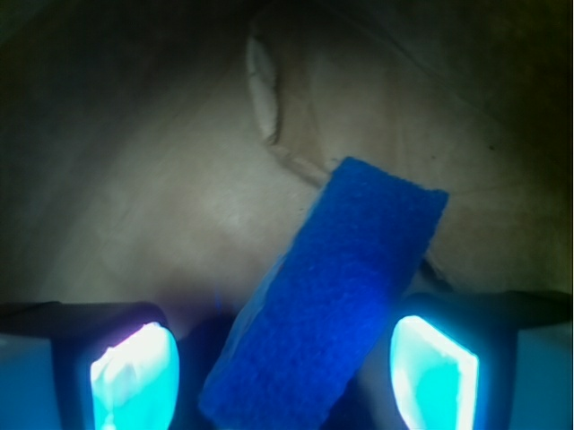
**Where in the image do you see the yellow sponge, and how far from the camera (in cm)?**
I don't see any yellow sponge in this image.

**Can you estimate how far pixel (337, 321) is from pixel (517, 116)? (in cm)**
9.0 cm

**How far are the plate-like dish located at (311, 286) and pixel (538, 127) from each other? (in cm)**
There isn't a plate-like dish in this view.

